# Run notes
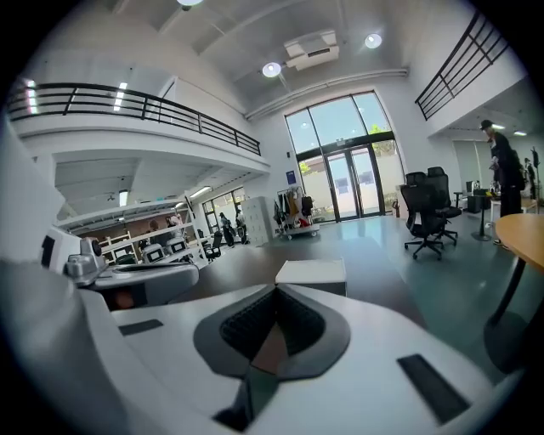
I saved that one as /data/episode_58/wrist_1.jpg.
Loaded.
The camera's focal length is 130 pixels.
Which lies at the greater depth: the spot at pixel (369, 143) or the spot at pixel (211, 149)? Farther: the spot at pixel (369, 143)
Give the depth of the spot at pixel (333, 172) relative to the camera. Around 4.28 metres.
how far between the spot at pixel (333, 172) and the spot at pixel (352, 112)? ~2.46 metres
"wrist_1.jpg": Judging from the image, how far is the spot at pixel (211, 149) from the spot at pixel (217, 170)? About 0.99 metres, straight-line.
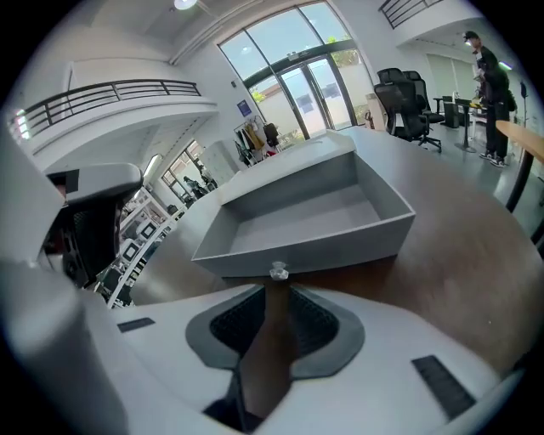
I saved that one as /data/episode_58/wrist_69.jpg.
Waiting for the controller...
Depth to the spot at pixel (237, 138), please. Roughly 3.55 metres from the viewpoint.
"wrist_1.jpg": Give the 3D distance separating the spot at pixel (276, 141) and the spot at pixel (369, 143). About 3.44 metres.
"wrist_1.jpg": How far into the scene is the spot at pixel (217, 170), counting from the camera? It's 3.36 metres away.
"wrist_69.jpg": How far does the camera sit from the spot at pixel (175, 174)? I'd estimate 4.90 metres.
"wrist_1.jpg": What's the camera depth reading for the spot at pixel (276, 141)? The depth is 4.53 metres.
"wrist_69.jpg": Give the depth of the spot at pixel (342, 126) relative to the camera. Close to 3.39 metres.
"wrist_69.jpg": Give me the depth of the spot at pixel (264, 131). Somewhere near 3.32 metres.
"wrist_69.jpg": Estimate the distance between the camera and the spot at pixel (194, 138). Approximately 3.78 metres.
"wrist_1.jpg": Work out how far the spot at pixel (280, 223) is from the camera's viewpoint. Estimated at 4.70 metres.
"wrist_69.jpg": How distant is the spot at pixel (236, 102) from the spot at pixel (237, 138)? About 1.15 metres apart.
